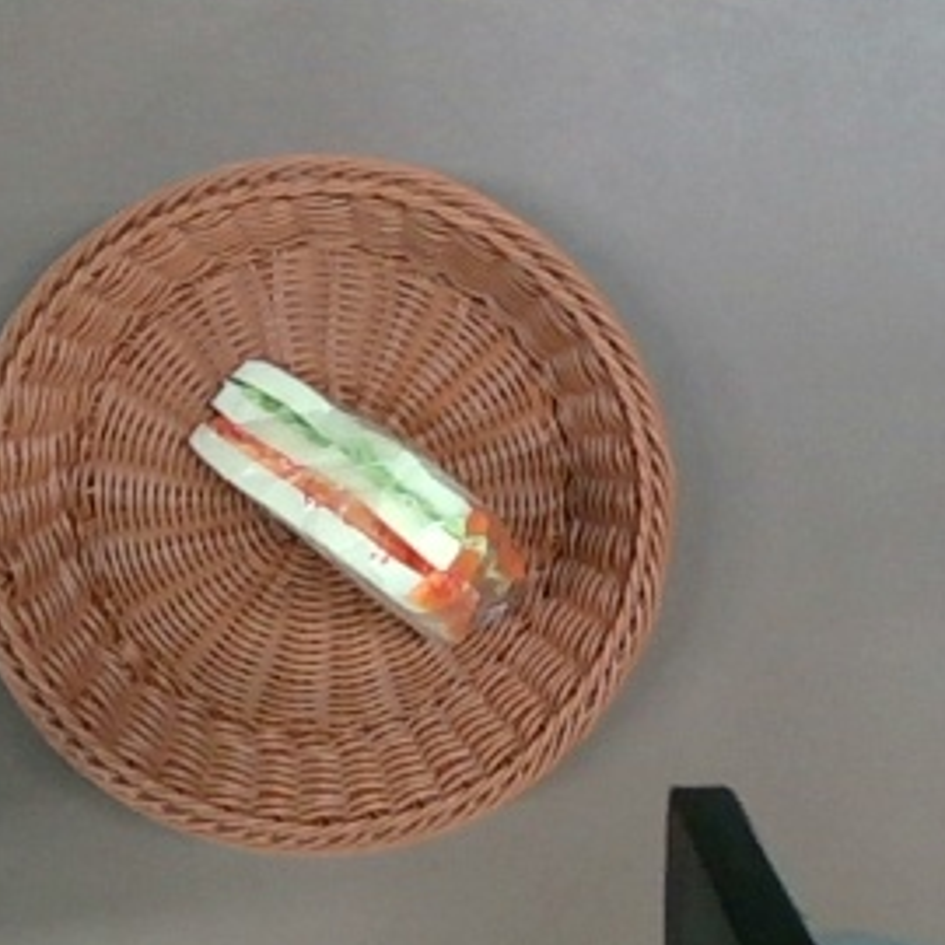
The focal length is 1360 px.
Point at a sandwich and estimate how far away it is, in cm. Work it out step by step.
Pixel: (358, 498)
Edge pixels: (320, 551), (402, 446)
Apparent span = sqrt((402 - 320)**2 + (551 - 446)**2) = 133 px
Actual span ~ 5.0 cm
Distance = focal length * actual span / apparent span = 1360 * 5.0 / 133 = 51.1 cm
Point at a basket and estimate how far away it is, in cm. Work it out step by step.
Pixel: (124, 659)
Edge pixels: (315, 159), (315, 852)
Apparent span = 852 - 159 = 693 px
Actual span ~ 28.8 cm
Distance = focal length * actual span / apparent span = 1360 * 28.8 / 693 = 56.5 cm
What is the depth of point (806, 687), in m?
0.644
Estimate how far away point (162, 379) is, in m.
0.590
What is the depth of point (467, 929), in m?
0.645
